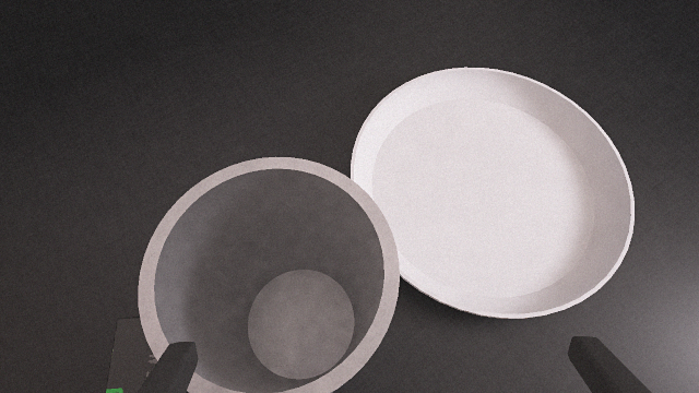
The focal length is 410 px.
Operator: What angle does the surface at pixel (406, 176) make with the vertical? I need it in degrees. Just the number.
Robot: 90
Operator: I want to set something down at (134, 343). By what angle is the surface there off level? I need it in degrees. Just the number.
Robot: 0
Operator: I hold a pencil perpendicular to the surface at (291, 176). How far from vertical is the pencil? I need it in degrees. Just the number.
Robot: 89
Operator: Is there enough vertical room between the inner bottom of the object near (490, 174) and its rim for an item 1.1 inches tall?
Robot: No.
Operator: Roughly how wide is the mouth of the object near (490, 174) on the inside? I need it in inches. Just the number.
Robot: 6.5
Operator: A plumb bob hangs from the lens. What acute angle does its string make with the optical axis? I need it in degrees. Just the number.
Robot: 26
